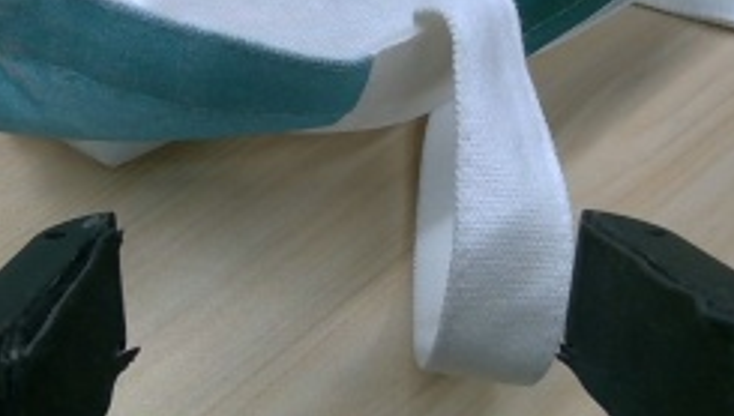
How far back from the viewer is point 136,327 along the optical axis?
0.565 feet

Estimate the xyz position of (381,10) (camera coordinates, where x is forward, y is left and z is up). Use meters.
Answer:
(0.169, -0.003, 0.051)

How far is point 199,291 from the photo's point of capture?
7.01 inches

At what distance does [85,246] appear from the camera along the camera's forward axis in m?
0.084

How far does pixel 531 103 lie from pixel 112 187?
0.124 meters

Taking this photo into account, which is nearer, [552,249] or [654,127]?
[552,249]

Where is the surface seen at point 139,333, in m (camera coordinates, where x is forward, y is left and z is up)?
(0.172, 0.062, -0.034)

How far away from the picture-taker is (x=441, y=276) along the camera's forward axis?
172 millimetres

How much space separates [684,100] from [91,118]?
0.180 m

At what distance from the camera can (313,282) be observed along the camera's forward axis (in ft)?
0.597

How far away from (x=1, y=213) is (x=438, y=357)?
13.5 cm

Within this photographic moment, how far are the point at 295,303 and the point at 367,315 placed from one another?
2.0 centimetres

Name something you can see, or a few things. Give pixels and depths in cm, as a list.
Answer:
- white tote strap [489, 234]: 12.3 cm

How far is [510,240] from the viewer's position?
124 mm

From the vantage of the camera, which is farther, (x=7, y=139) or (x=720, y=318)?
(x=7, y=139)

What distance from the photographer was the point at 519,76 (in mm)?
132

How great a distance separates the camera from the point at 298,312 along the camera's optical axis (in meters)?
0.178
